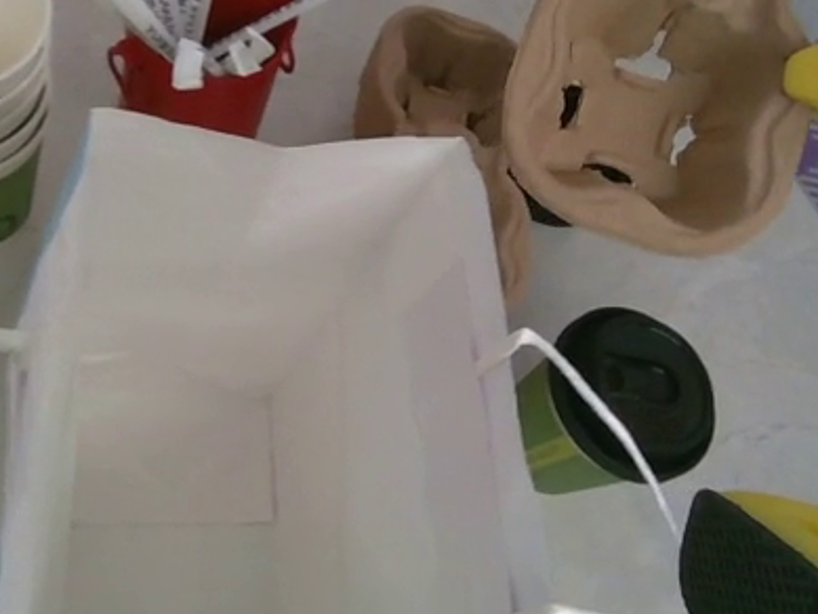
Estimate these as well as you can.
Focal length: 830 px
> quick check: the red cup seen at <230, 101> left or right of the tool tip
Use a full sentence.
In the photo, the red cup seen at <230, 101> is found to the left of the gripper.
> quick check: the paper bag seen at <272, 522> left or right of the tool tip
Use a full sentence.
In the photo, the paper bag seen at <272, 522> is found to the left of the gripper.
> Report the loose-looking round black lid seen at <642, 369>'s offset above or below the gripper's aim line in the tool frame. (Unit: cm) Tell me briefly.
You'd move 17.0 centimetres down.
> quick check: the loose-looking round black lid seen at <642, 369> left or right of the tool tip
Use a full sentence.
In the photo, the loose-looking round black lid seen at <642, 369> is found to the right of the gripper.
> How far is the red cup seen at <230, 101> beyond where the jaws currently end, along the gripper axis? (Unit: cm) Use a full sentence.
The forward distance from the fingertips along the gripper's axis to the red cup seen at <230, 101> is 36.9 centimetres.
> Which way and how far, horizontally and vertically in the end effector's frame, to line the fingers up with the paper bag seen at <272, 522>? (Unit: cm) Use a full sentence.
It's 2.0 centimetres left and 26.6 centimetres down in the gripper's frame.
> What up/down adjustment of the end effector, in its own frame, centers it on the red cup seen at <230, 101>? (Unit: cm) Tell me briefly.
Move 6.6 centimetres down.
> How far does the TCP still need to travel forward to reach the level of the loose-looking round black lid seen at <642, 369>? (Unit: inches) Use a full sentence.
Counting only the direction the gripper points, the loose-looking round black lid seen at <642, 369> is ahead of the jaw tips by 10.5 inches.
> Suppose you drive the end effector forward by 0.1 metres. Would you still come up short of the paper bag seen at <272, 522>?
yes
